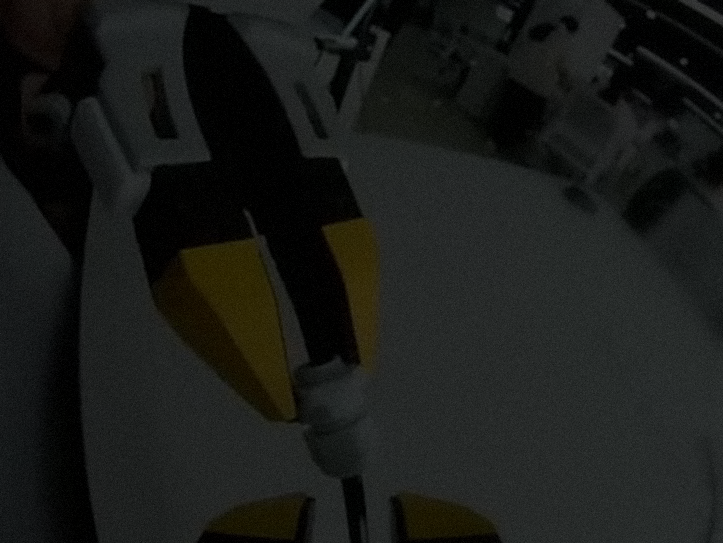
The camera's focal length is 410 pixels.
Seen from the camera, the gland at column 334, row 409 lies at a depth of 10.1 centimetres.
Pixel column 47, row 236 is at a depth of 25.7 centimetres.
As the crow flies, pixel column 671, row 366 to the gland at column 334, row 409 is 68.4 centimetres.
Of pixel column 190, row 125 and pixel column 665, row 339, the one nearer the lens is pixel column 190, row 125.
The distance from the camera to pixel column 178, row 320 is 8.9 centimetres.
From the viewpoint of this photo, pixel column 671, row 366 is 52.8 centimetres away.
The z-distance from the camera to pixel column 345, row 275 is 11.7 centimetres.
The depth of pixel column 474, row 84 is 377.1 centimetres.
